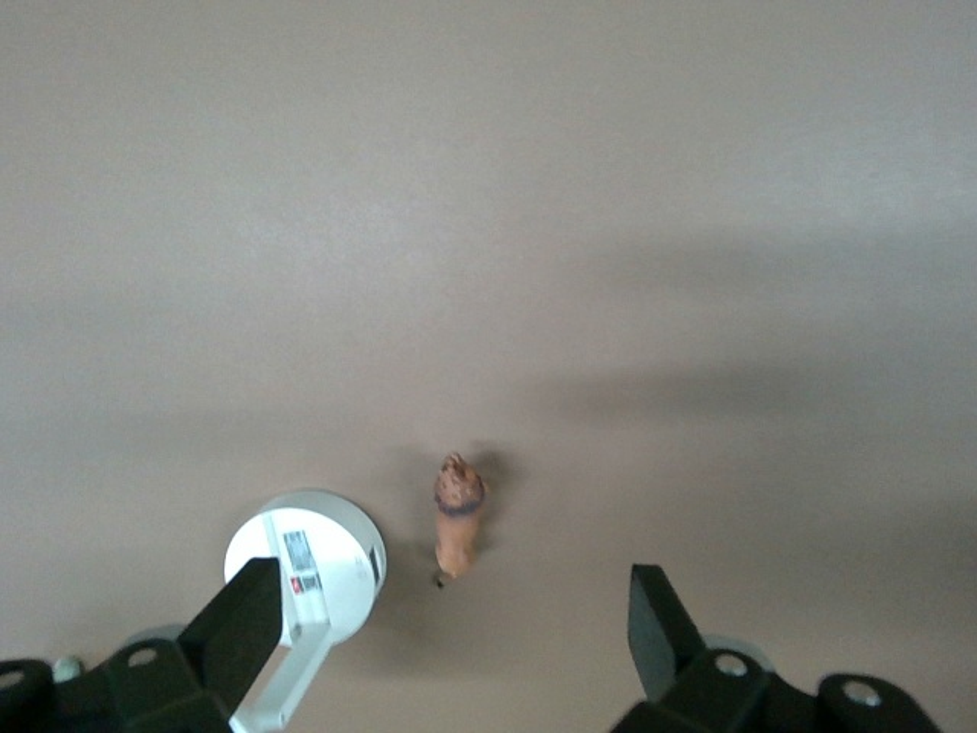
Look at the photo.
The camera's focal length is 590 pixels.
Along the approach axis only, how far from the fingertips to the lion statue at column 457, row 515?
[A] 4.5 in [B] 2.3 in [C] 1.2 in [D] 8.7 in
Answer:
[D]
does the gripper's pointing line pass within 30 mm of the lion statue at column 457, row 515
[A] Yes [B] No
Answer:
[B]
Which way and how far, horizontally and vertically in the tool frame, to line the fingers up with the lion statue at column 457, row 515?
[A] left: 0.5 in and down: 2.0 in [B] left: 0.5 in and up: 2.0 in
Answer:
[A]
